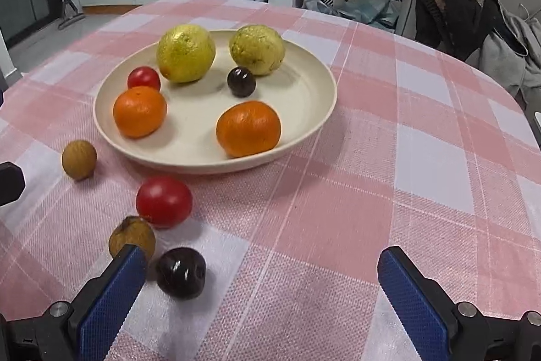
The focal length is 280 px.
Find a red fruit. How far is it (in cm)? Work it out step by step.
Pixel: (163, 203)
Edges: (141, 185), (187, 217)
Size in the image = sqrt((187 - 141)^2 + (217 - 185)^2) = 56 px
Actual size ≈ 3.0 cm
Depth = focal length * actual size / size in the image = 280 * 3.0 / 56 = 15.0 cm
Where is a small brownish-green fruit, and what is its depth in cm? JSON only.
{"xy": [80, 155], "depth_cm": 15.9}
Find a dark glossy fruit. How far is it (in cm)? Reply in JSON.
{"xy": [181, 267], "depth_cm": 11.8}
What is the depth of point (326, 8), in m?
1.221
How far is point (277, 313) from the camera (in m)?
0.127
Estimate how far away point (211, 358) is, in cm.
11.0
